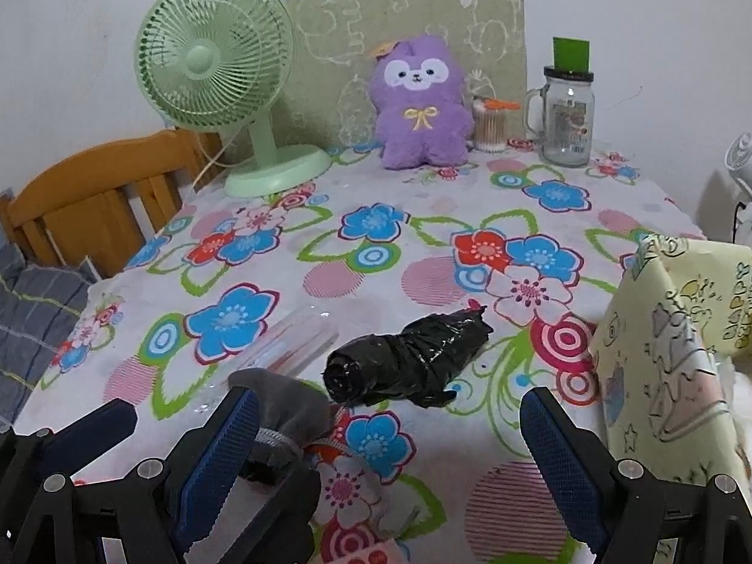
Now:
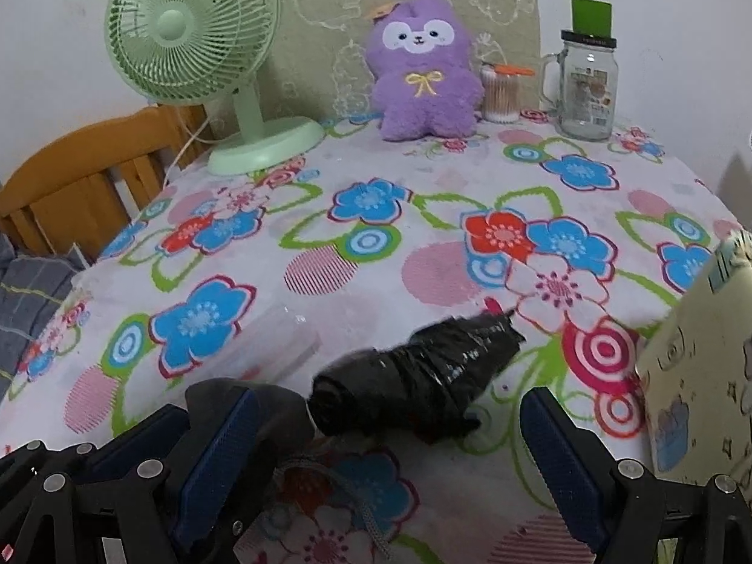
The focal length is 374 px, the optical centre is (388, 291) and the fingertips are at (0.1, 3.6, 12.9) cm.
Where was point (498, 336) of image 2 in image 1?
[470, 326]
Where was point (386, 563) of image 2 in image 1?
[391, 497]
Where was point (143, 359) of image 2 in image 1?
[179, 351]
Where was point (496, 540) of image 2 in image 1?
[478, 479]
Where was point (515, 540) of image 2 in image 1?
[492, 479]
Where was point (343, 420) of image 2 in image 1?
[352, 389]
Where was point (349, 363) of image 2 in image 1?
[355, 343]
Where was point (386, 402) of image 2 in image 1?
[382, 373]
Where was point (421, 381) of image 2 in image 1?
[409, 359]
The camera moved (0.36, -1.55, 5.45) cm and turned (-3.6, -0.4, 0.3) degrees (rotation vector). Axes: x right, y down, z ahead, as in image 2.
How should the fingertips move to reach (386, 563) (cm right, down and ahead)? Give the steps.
In image 1: (391, 497)
Lens distortion: too large to triangulate
Depth by eye ≈ 12.1 cm
Right of the camera ≈ -0.1 cm
Down from the camera ≈ 10.9 cm
From the fingertips = (right, down, depth) - fingertips = (-0.1, 10.9, 12.1) - (0.1, 3.6, 12.9) = (-0.2, 7.3, -0.8) cm
Between the fingers? no
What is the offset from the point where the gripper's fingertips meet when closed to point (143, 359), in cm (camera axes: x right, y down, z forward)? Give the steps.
In image 1: (179, 351)
Lens distortion: too large to triangulate
Depth by eye ≈ 21.8 cm
Right of the camera ≈ -17.3 cm
Down from the camera ≈ 4.8 cm
From the fingertips = (right, down, depth) - fingertips = (-17.3, 4.8, 21.8) - (0.1, 3.6, 12.9) = (-17.4, 1.2, 8.9) cm
Between the fingers? no
